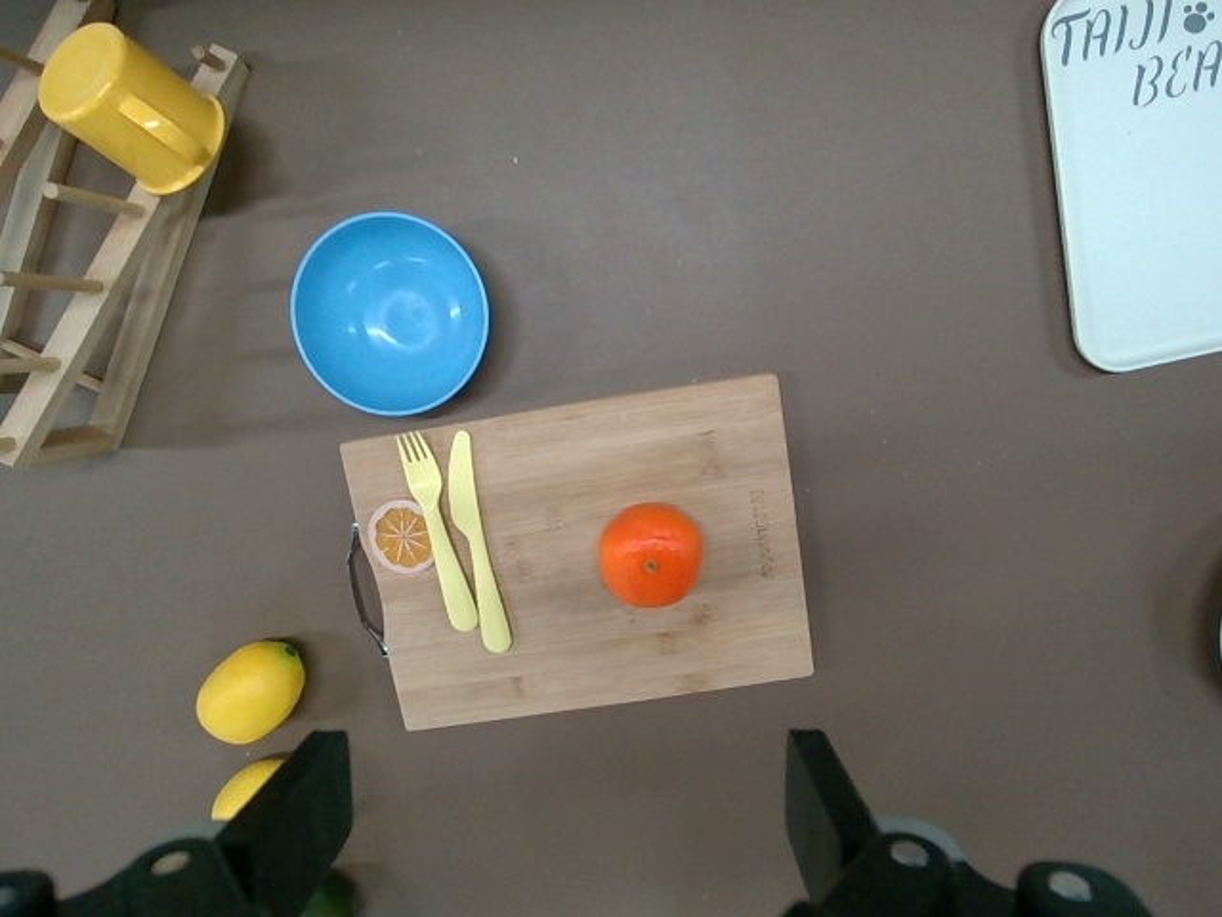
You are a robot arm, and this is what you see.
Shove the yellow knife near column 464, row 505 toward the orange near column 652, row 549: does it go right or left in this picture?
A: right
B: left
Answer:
A
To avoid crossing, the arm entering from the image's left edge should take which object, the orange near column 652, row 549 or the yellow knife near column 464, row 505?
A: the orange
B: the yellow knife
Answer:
B
